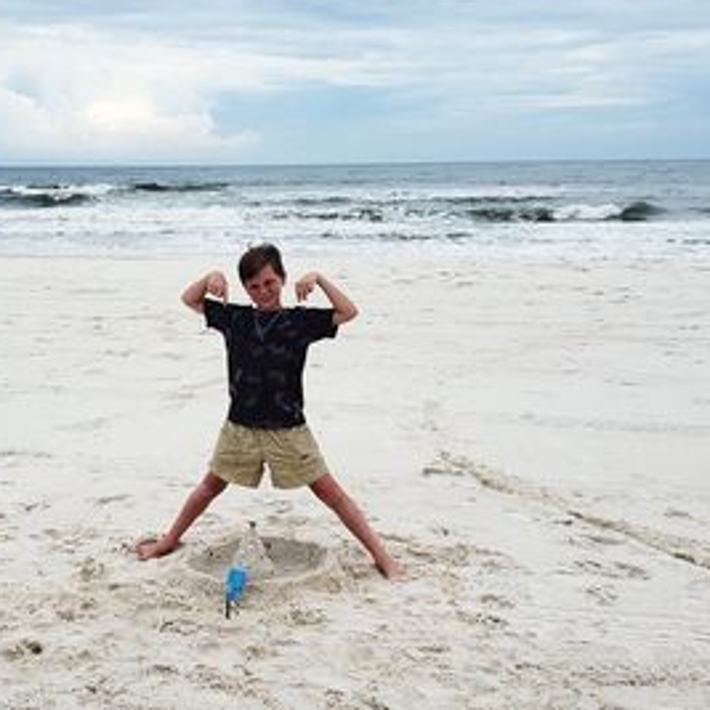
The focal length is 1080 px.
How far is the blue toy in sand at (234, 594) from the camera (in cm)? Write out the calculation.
Edge pixels: (240, 564), (227, 618)
Real size ≈ 20.3 cm
Apparent size = sqrt((240 - 227)^2 + (618 - 564)^2) = 56 px
Depth = focal length * real size / apparent size = 1080 * 20.3 / 56 = 391.5 cm
